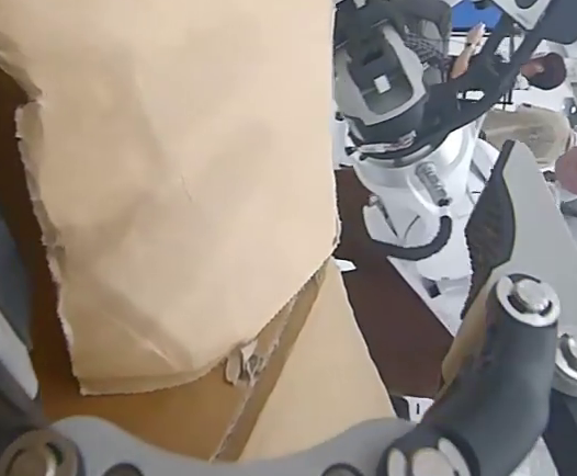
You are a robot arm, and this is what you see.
**Is the point at <256, 57> at a shallower depth than the point at <35, 172>? Answer yes or no.**
no

**Which sits closer to the camera, the point at <81, 432> or the point at <312, 135>, in this frame?**
point at <81, 432>

**How far is the point at <436, 183> from me, looking through this camera? (Unit: millimeters)**
334

